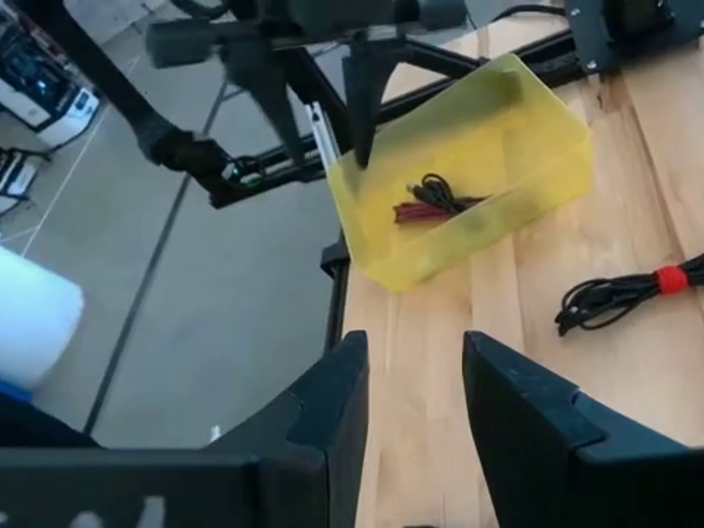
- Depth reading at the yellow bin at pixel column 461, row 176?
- 556 millimeters
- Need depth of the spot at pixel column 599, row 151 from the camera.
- 475 millimeters
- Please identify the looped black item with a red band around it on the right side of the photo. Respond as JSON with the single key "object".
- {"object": "bundled cable"}
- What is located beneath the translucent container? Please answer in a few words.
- A wooden tabletop
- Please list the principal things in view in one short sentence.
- The view shows a yellow bin, black and red cables, a wooden table, a grey floor and dark gripper fingers.
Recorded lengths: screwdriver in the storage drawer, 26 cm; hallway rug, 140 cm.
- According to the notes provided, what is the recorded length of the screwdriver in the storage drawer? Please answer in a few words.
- 26 cm
